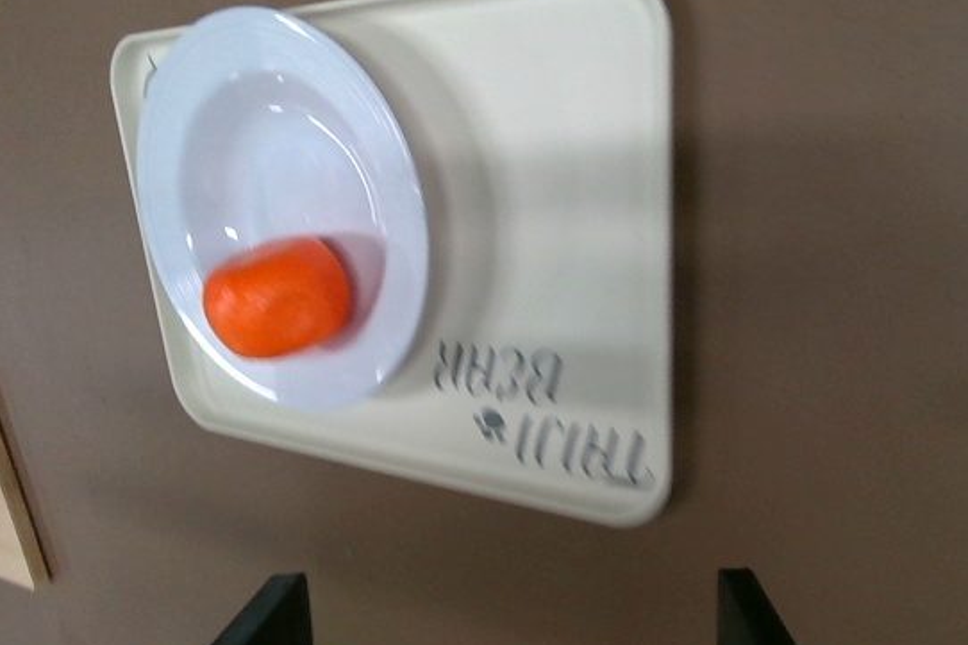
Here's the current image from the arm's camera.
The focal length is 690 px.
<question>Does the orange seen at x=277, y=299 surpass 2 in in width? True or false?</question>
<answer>True</answer>
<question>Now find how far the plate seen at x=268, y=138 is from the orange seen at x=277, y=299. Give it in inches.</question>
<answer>About 4.7 in</answer>
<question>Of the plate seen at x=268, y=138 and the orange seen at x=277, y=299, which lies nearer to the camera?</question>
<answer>The orange</answer>
